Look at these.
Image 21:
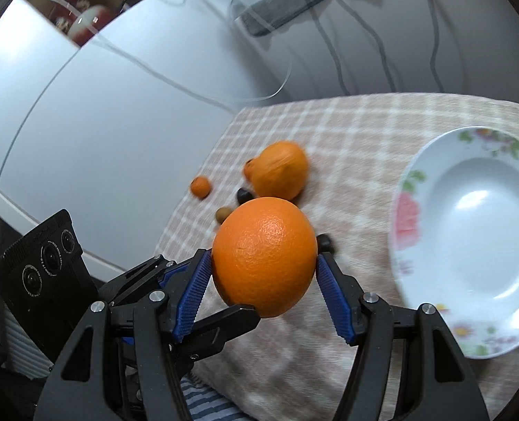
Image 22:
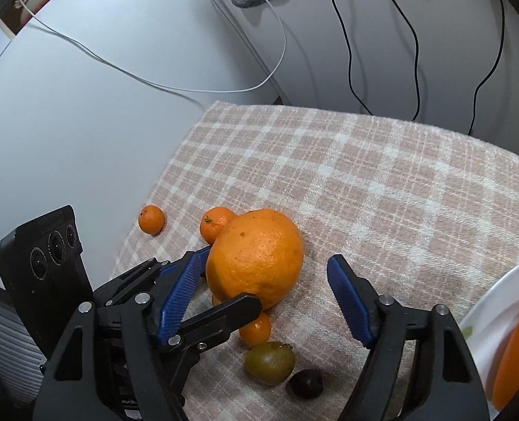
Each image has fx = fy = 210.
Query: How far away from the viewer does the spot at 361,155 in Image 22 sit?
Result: About 16.6 cm
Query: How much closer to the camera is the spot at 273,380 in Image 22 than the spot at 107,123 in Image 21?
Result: 19.5 cm
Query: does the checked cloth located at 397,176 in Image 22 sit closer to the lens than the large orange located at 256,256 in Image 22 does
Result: Nope
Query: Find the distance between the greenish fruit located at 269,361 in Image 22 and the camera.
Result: About 11.0 cm
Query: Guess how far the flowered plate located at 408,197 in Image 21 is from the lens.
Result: About 13.3 cm
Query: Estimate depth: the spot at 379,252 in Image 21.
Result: About 15.7 cm
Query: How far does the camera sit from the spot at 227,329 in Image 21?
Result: About 9.3 cm
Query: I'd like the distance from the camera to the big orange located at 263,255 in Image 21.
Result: About 10.2 cm
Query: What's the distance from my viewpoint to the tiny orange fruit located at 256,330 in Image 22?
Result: About 13.2 cm
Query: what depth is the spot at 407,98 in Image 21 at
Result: About 19.8 cm
